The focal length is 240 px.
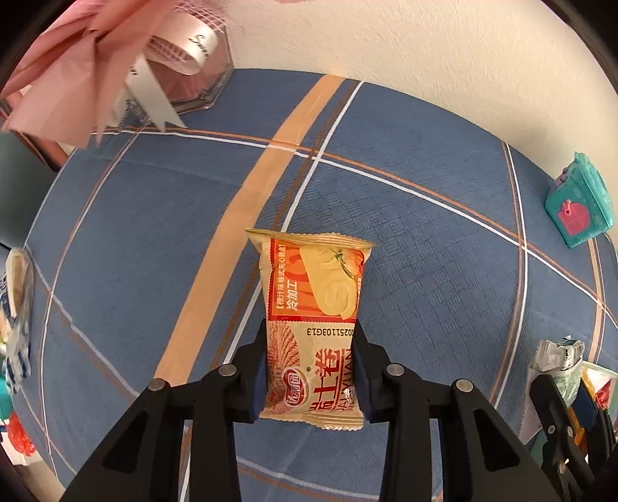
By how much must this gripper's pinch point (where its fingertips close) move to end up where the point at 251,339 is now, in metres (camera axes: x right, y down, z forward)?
(-0.033, 0.009, 0.004)

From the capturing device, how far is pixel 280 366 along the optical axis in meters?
0.091

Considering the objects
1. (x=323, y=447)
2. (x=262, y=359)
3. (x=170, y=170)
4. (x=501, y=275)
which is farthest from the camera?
(x=170, y=170)

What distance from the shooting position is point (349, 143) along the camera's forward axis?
177 millimetres

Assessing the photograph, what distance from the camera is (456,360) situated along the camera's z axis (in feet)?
0.409

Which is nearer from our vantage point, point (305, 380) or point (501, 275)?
point (305, 380)

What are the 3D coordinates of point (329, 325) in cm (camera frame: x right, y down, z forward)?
(0.9, 2.4, 9.3)

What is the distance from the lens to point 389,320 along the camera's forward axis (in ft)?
0.445

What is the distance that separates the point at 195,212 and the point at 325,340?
0.134 m

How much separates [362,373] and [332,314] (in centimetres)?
2.7

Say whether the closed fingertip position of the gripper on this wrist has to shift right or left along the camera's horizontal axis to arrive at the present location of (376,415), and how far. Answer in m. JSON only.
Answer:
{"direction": "right", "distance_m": 0.022}

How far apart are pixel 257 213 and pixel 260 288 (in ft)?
0.172

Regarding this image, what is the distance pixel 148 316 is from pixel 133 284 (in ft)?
0.100

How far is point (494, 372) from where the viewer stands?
4.70 inches

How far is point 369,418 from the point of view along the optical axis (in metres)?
0.066

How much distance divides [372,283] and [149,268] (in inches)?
6.23

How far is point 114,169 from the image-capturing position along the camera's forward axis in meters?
0.186

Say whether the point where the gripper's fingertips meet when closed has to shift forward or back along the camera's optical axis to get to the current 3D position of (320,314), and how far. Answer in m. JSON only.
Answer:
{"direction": "back", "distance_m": 0.037}

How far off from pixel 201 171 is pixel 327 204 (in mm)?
110

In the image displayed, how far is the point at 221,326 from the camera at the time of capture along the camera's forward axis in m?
0.136

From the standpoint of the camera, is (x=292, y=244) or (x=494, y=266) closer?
(x=292, y=244)

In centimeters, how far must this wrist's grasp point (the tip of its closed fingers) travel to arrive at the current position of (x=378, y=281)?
5.2

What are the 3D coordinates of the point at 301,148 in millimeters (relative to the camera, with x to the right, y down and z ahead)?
(-5, -94, 175)

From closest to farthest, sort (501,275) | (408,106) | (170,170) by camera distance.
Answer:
1. (501,275)
2. (170,170)
3. (408,106)

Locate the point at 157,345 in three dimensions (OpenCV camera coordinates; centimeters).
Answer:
(-10.3, 5.5, 13.2)

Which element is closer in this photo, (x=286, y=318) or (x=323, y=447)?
(x=286, y=318)

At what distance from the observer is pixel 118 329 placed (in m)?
0.134
